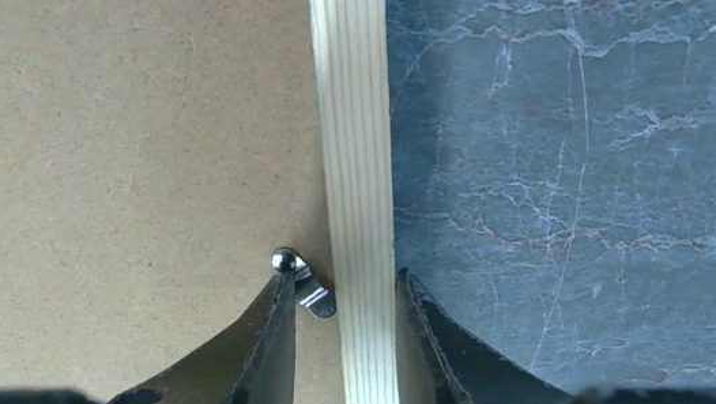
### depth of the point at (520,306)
Its depth is about 6.7 inches.

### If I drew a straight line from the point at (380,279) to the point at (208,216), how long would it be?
Best guess: 1.8 inches.

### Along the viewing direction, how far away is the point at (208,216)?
Looks like 5.7 inches.

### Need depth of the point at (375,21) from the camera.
Its depth is about 5.0 inches.

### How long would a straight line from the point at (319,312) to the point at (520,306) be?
Estimated: 2.3 inches.

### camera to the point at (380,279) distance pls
Roughly 6.0 inches from the viewpoint.

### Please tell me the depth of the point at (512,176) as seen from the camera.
Roughly 6.0 inches.

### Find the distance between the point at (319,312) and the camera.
About 6.2 inches.

